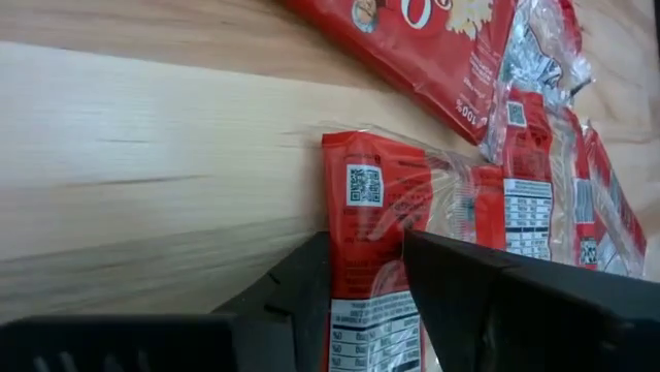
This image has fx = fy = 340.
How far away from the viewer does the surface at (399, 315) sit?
~113 mm
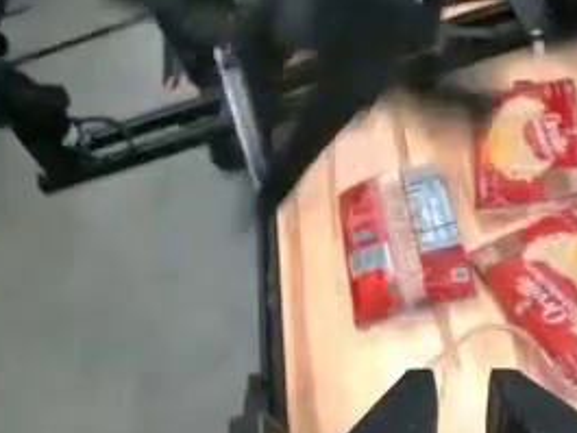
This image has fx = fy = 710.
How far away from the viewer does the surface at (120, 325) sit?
~1970 mm
